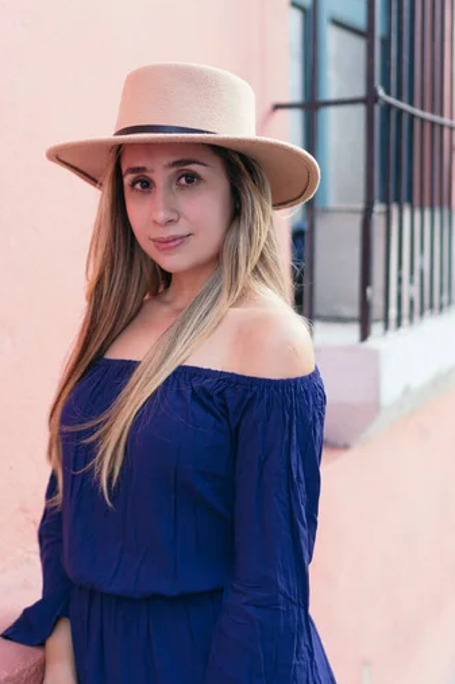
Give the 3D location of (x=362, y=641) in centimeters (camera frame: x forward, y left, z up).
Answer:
(331, -50, -112)

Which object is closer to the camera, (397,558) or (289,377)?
(289,377)

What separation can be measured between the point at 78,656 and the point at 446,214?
4249 mm

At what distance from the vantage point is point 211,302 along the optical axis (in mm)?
1585

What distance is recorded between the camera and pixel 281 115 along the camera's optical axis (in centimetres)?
347

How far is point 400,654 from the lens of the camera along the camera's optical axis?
12.2 ft

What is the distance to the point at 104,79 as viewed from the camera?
2.37m

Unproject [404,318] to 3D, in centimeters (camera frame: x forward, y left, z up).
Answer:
(457, -92, 12)

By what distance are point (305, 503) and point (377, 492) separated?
1957mm

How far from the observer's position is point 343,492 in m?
3.08

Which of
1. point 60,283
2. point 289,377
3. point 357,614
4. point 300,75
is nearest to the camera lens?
point 289,377

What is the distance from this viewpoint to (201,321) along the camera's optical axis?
156 centimetres

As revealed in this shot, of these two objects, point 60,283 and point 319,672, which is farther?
point 60,283

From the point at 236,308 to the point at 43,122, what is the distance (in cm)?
90

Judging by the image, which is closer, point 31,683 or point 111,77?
point 31,683

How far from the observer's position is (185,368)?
152 cm

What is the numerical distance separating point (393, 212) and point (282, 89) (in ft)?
6.22

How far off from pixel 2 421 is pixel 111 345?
53 centimetres

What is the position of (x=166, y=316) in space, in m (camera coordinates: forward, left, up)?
(1.70, 0.12, 0.05)

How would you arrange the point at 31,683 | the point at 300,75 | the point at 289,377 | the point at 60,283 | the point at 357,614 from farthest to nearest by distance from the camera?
the point at 300,75
the point at 357,614
the point at 60,283
the point at 31,683
the point at 289,377

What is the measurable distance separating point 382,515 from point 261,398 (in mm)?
2159

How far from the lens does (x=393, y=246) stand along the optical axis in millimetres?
4629

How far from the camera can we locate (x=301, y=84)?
4.85 meters
